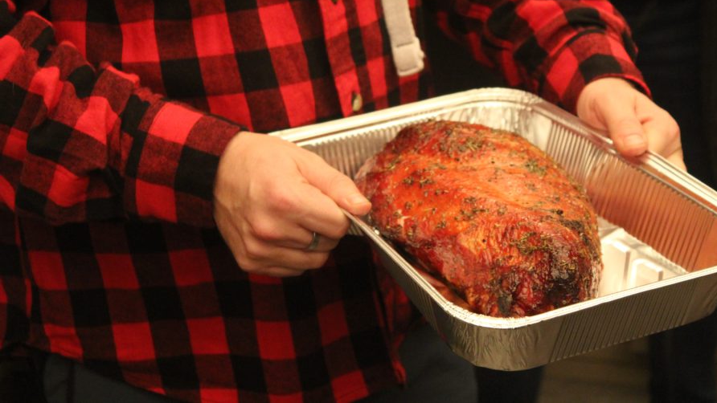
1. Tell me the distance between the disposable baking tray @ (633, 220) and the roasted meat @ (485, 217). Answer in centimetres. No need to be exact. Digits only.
14
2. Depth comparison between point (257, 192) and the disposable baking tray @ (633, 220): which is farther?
disposable baking tray @ (633, 220)
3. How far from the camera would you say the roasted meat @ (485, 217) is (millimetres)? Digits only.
805
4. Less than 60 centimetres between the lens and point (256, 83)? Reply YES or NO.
NO
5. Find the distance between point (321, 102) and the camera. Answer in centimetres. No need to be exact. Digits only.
89
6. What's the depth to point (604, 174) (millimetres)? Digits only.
919
